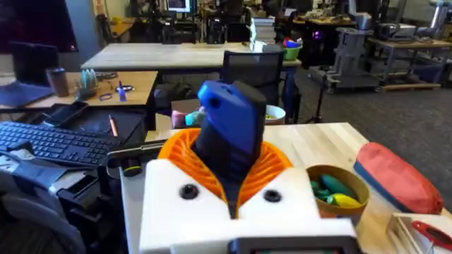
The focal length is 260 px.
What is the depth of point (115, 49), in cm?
263.0
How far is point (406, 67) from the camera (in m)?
4.284
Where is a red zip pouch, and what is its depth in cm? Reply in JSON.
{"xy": [395, 176], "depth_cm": 62.9}
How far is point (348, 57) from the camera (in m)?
3.676
